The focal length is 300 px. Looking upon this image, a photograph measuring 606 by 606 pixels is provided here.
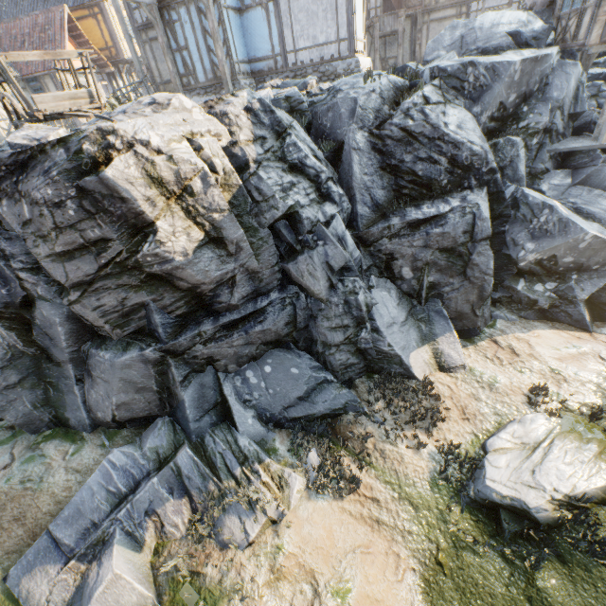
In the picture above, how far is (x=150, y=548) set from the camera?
6.41 metres

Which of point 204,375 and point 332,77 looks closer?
point 204,375

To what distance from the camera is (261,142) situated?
295 inches

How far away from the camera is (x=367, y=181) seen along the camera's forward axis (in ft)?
29.5

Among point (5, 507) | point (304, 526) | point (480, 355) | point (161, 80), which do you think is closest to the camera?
point (304, 526)

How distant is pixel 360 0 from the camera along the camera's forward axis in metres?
13.2

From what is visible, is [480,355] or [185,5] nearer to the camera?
[480,355]

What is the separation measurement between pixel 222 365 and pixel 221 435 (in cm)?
181

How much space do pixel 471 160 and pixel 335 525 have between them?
10561 millimetres

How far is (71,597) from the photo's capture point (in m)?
5.90

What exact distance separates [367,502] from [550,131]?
1415 cm

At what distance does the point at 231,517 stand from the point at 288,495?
1296 millimetres

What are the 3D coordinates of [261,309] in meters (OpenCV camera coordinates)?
(-1.10, 0.16, 8.12)

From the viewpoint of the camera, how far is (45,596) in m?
5.93

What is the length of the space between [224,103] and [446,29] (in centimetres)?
1050

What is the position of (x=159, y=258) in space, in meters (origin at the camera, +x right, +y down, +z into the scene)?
(-3.10, -0.95, 6.55)

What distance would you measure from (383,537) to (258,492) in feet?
9.37

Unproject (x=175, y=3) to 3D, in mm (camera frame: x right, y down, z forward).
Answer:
(-5234, -12317, 12453)

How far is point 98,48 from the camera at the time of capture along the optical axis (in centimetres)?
2195

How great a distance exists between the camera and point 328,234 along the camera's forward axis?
7.79 m

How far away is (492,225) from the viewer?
10.1 metres

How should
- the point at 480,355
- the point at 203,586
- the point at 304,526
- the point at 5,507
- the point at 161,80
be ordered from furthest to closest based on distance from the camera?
the point at 161,80
the point at 480,355
the point at 5,507
the point at 304,526
the point at 203,586

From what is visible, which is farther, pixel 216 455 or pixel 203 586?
pixel 216 455
